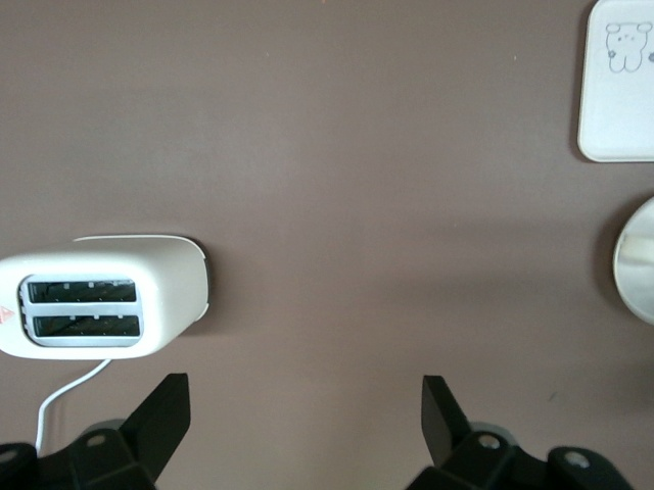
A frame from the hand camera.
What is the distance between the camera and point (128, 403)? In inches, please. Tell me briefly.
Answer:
Point (128, 403) lies at roughly 24.7 in from the camera.
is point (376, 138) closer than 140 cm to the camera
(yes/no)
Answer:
Yes
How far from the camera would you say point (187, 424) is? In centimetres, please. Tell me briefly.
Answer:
In camera coordinates, point (187, 424) has a depth of 15.8 cm.
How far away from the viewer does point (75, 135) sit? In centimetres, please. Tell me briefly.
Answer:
Point (75, 135) is at a depth of 57.1 cm.
